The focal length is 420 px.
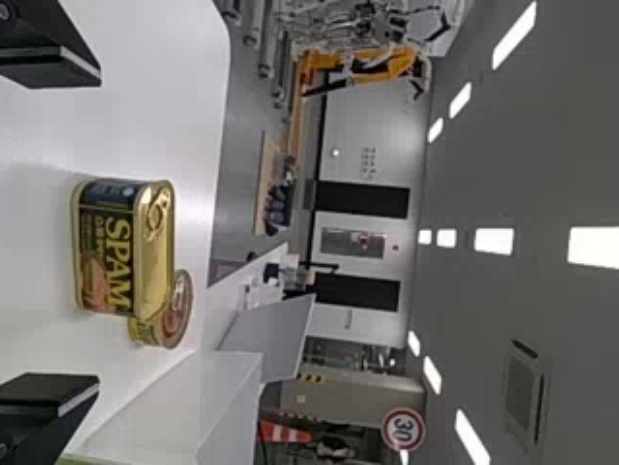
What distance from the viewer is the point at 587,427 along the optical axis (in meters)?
2.930

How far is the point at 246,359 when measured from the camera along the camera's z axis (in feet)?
1.771

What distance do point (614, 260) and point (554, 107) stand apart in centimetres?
198.4

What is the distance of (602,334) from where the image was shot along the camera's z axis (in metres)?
2.899

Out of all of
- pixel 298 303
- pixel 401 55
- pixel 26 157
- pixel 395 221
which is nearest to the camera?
pixel 26 157

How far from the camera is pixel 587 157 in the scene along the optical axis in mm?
3396

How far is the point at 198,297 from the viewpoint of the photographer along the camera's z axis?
1.806 ft

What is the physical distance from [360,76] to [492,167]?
7.018 feet

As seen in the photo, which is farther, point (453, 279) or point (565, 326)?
point (453, 279)

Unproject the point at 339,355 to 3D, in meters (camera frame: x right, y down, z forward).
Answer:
(0.693, 2.887, 9.848)

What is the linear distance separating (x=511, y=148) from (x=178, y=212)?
5272mm

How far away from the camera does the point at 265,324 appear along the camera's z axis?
1.109 m

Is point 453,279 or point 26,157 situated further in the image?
point 453,279

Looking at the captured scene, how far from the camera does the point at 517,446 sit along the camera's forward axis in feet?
12.651

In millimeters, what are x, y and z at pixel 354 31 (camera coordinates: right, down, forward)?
(397, -1765, 3676)

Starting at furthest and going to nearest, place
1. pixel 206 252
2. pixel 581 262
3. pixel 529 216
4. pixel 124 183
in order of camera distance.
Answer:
pixel 529 216, pixel 581 262, pixel 206 252, pixel 124 183

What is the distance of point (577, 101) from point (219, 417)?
14.052ft

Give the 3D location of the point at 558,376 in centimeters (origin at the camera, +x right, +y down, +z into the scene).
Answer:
(198.0, 115.3, 337.1)

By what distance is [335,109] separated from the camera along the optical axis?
968.3cm

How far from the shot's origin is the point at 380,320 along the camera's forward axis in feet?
32.056

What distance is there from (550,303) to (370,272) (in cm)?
617.5

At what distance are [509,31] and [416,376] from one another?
6340 mm

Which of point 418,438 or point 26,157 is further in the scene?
point 418,438
